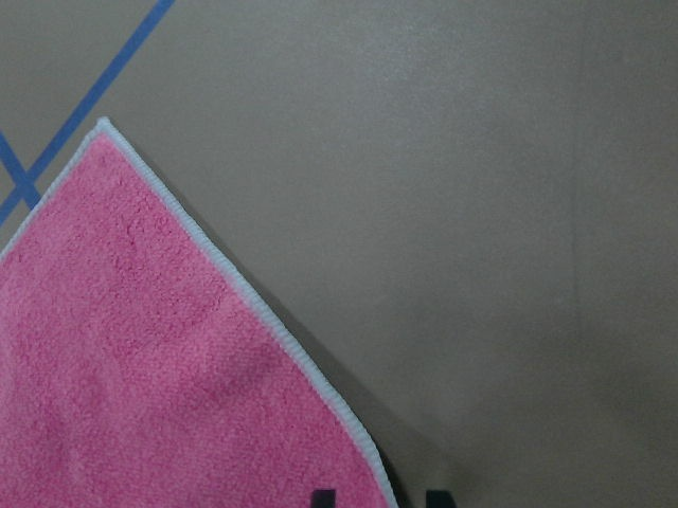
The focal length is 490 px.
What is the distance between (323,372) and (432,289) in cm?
5.2

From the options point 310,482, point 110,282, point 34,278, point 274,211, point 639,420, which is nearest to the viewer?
point 639,420

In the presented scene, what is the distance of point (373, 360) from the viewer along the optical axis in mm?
180

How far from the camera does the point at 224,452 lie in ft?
0.64

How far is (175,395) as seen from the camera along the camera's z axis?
0.21 meters

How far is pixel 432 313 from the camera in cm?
17.5

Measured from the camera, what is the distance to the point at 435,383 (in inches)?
6.71

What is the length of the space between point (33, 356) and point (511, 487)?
0.23 metres

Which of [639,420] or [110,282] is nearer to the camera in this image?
[639,420]

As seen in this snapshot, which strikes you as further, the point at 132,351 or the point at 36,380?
the point at 36,380

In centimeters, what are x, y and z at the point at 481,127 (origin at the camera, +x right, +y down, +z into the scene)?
(5.2, -4.6, 17.9)

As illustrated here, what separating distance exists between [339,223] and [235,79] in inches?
3.57

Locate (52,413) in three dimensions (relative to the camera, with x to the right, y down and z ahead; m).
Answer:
(-0.136, 0.076, 0.231)

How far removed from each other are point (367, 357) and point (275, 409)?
41 millimetres

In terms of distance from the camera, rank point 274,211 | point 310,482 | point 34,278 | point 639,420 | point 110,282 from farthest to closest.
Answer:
point 34,278
point 110,282
point 274,211
point 310,482
point 639,420

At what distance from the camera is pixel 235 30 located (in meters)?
0.23

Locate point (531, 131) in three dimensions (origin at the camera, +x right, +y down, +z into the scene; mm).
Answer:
(68, -43, 172)

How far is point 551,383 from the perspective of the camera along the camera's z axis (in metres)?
0.16

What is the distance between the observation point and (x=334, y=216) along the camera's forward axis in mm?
196

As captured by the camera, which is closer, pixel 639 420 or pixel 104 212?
pixel 639 420

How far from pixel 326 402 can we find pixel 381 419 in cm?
2.1

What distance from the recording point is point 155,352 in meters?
0.21

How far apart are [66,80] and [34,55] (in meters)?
0.04
